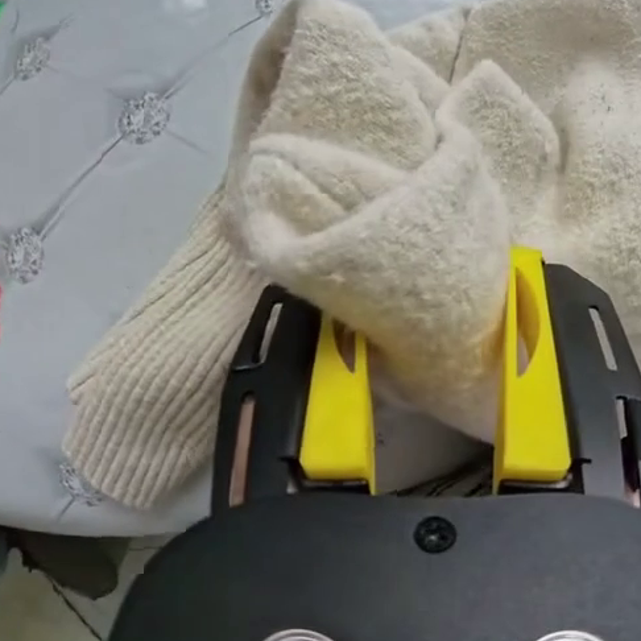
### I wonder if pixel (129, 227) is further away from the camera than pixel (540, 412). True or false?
True

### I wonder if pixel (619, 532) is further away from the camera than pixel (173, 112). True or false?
False

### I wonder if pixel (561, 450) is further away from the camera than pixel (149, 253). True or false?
False

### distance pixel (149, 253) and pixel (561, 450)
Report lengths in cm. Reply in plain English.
The 3D distance between pixel (149, 253) and pixel (561, 450) comes to 19.8 centimeters.

